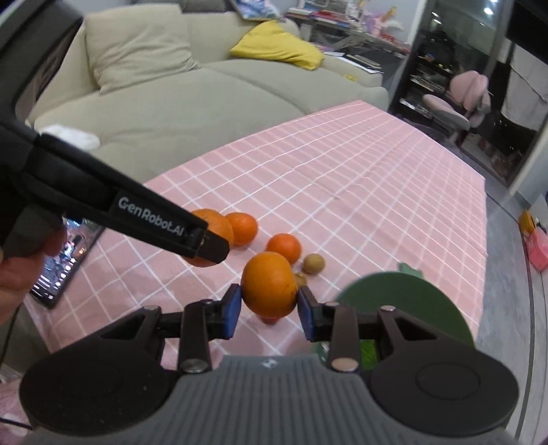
The smooth orange at x=270, y=284 appears at a camera distance of 12.5 cm.
The camera sees point x=183, y=327 at a depth of 7.6 cm.
A string stretched from point x=275, y=294 to the smooth orange at x=270, y=284 would measure 0.6 cm.
Point x=246, y=171 lies at a distance from point x=183, y=327 of about 39.6 cm.
Measured in 3D, the distance from point x=182, y=191 to point x=389, y=124 is 76.3 cm.
